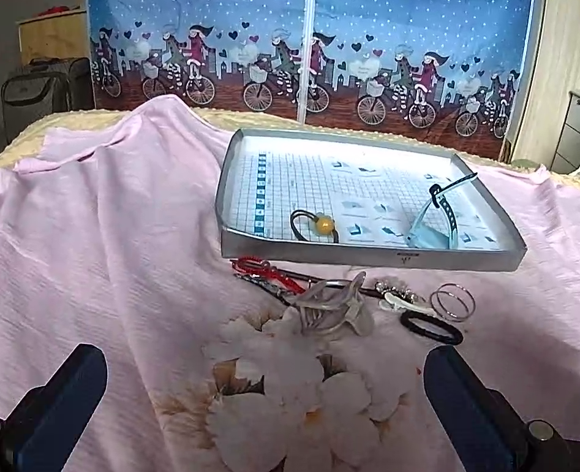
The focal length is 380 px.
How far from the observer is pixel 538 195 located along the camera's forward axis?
1.710 ft

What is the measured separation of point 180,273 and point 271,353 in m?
0.11

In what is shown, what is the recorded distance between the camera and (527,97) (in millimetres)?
1131

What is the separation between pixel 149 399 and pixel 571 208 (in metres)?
0.67

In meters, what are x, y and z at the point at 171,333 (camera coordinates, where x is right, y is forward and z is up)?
(-0.075, 0.225, -0.062)

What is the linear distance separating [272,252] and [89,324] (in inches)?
6.93

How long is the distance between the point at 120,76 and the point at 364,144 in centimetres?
98.7

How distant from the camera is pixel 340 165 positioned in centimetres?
52.5

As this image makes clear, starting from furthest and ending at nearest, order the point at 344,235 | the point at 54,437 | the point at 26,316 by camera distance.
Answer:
the point at 344,235 > the point at 26,316 > the point at 54,437

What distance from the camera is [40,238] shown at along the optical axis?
28.7 centimetres

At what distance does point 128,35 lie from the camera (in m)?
1.03

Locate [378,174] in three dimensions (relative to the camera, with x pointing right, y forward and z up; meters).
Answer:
(0.126, 0.523, 0.087)

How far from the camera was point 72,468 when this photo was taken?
0.13 m

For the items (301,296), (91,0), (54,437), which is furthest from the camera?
(91,0)

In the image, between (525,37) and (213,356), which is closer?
(213,356)

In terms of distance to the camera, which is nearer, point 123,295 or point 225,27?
point 123,295

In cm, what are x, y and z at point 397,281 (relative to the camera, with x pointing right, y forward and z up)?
(10.5, 35.5, -4.4)

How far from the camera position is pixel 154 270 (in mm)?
282

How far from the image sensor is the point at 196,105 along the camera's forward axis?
45.54 inches

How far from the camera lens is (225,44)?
1.04 m

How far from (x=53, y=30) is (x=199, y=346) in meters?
1.57

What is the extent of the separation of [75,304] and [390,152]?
47.5cm

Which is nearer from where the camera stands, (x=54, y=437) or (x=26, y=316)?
(x=54, y=437)
